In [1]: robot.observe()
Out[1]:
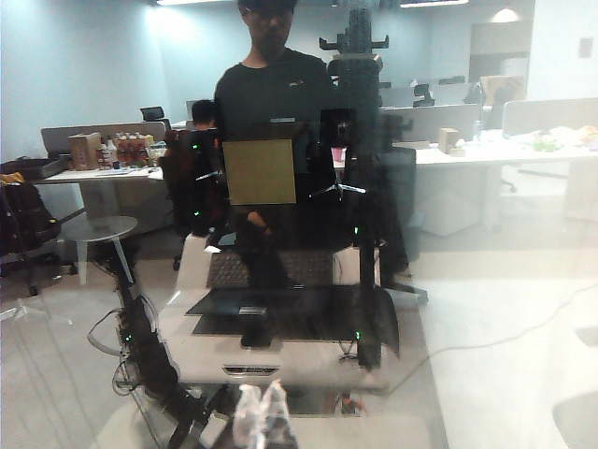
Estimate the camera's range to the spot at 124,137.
389 centimetres.
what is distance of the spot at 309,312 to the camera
125 centimetres.
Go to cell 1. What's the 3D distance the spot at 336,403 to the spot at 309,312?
30 centimetres.
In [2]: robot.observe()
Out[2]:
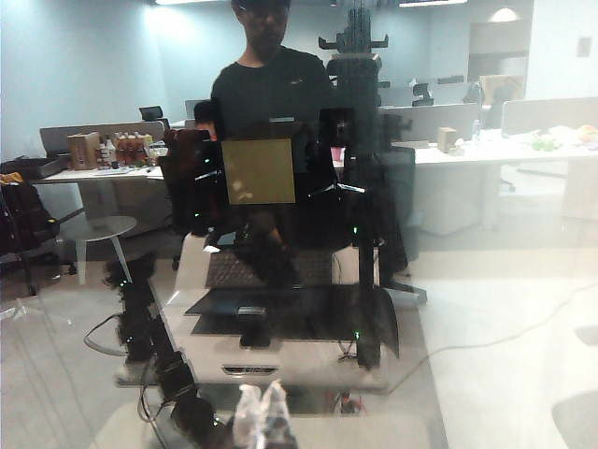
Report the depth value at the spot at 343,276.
146 centimetres.
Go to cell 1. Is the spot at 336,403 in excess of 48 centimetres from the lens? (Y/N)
Y.
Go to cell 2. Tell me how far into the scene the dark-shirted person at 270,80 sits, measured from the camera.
154 centimetres.
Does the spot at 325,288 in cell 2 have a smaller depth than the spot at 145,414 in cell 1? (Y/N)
N.
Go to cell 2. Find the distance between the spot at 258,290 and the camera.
146 centimetres.
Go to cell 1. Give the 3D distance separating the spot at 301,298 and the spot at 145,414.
54 centimetres.
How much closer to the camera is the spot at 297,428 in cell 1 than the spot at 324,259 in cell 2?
58 centimetres.
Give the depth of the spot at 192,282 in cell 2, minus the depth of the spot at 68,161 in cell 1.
-226 centimetres.
